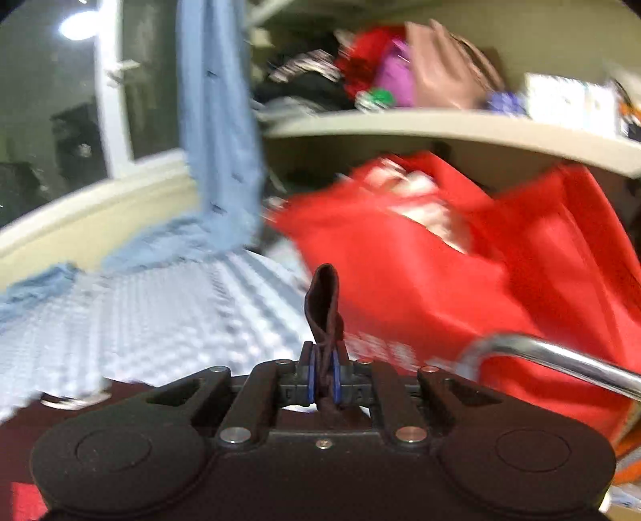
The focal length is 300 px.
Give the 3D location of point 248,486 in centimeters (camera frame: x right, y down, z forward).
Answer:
(-1.3, 3.6, 4.1)

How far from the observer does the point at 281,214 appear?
0.482m

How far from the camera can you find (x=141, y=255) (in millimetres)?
943

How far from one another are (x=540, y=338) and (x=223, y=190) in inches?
38.32

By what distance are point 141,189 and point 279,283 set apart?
783 millimetres

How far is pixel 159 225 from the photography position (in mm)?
1009

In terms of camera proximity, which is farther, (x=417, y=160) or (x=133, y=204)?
(x=133, y=204)

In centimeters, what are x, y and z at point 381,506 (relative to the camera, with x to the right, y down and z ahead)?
(0.9, 3.7, 3.7)

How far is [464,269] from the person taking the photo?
31.9 centimetres

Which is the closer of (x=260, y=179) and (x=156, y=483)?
(x=156, y=483)

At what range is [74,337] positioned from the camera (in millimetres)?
577

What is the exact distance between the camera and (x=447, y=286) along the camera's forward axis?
301 millimetres

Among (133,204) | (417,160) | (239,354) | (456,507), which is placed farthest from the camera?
(133,204)

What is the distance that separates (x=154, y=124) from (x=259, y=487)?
1364 mm

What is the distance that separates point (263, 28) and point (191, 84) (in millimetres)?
483

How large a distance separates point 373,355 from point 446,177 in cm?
27.5

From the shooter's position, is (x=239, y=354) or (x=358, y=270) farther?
(x=239, y=354)

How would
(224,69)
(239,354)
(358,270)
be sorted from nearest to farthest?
(358,270) → (239,354) → (224,69)

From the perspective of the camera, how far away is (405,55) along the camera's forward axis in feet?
1.882

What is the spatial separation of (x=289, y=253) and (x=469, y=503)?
0.775 m

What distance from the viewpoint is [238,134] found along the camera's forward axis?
34.34 inches

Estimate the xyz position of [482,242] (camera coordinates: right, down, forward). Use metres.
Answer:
(0.191, -0.041, 0.327)

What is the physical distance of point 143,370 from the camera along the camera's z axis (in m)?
0.494
